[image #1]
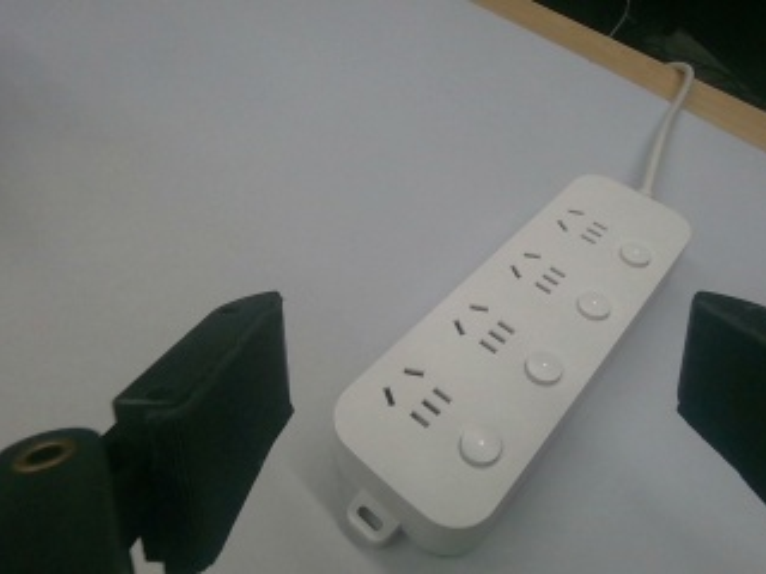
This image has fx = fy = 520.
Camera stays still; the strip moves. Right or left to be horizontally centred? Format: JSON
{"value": "left"}
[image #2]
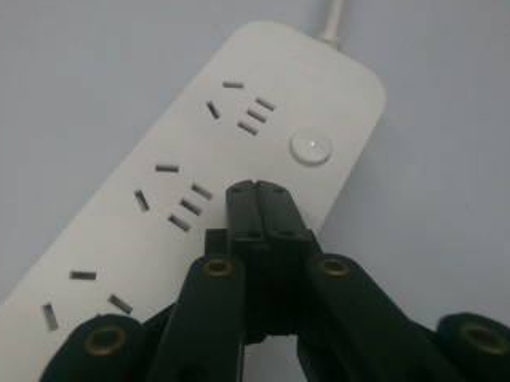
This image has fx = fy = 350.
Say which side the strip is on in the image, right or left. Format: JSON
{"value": "left"}
